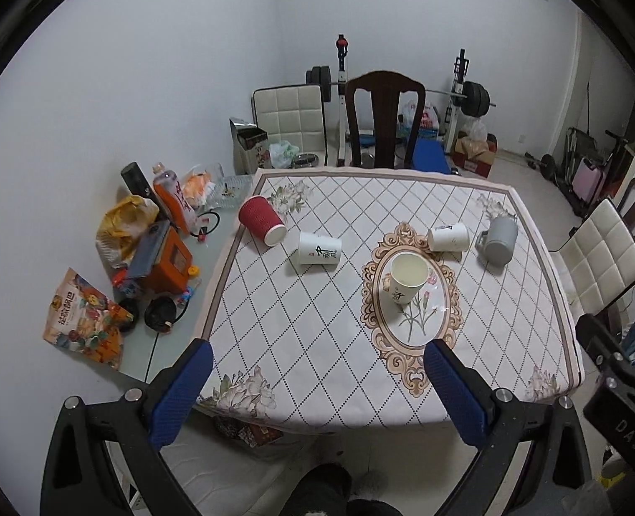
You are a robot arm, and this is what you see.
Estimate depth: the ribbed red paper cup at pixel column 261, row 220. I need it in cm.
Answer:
Around 57.7 cm.
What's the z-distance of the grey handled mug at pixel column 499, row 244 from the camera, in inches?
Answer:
I'd say 18.9 in.
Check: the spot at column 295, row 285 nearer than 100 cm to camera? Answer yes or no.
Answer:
yes
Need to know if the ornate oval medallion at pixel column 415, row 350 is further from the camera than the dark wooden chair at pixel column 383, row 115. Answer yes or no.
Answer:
no
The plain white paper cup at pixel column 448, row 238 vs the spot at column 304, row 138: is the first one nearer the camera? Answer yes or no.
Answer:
yes
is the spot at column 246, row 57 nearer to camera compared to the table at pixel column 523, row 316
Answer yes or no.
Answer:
no
